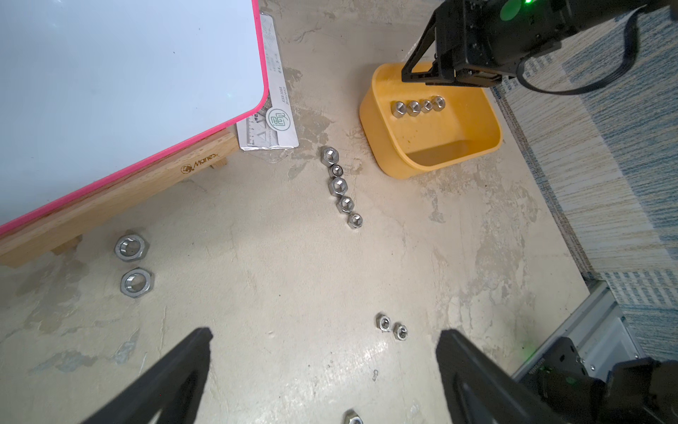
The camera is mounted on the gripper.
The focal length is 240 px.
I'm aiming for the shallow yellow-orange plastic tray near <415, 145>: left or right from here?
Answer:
Right.
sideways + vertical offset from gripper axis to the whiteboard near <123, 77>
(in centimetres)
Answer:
14.6 cm left; 8.9 cm up.
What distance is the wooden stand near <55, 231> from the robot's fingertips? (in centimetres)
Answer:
22.1 cm.
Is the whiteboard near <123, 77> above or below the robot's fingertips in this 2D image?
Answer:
Above.
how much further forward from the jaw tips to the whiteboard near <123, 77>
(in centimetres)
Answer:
12.6 cm.
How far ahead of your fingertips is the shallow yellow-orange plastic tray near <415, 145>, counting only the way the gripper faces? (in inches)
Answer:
13.6 in.
